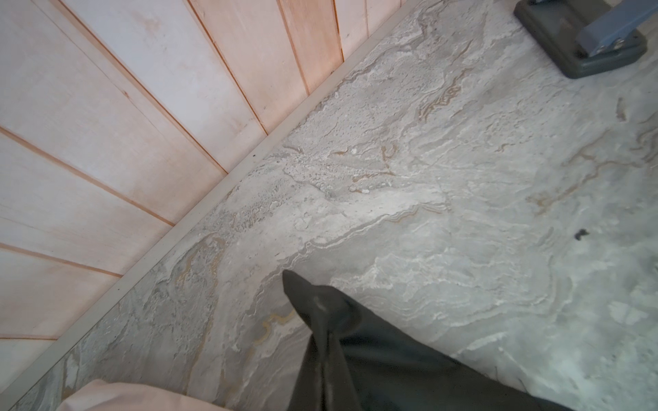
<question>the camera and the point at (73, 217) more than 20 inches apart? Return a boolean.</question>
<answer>false</answer>
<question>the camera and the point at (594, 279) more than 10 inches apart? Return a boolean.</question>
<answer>false</answer>
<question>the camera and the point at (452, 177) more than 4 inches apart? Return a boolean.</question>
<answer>true</answer>
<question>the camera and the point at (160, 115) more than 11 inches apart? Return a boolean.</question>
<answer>false</answer>
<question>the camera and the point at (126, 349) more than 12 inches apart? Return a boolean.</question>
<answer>false</answer>
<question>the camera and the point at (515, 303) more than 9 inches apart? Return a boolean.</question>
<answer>false</answer>
